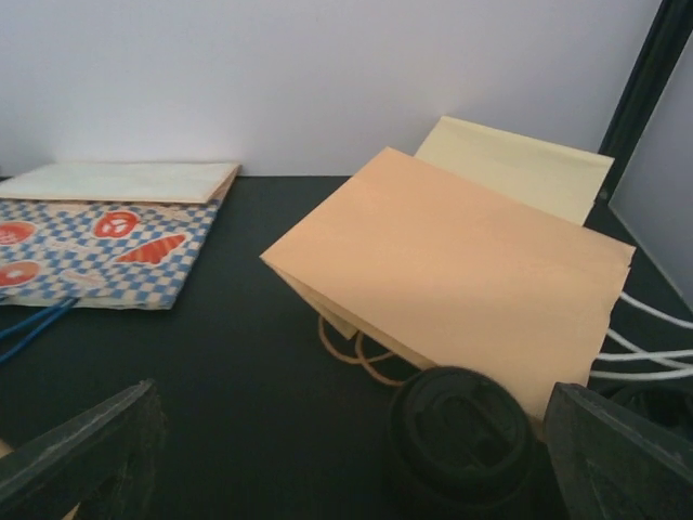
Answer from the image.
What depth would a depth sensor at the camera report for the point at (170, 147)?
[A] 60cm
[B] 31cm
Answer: A
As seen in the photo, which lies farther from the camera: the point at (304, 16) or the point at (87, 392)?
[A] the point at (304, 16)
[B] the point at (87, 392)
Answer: A
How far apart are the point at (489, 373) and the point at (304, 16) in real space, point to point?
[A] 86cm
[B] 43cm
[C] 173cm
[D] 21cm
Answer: B
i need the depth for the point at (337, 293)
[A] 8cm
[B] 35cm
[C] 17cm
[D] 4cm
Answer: B
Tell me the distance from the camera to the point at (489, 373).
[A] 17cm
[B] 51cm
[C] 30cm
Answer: C
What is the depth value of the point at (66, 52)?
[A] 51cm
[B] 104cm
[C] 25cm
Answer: A
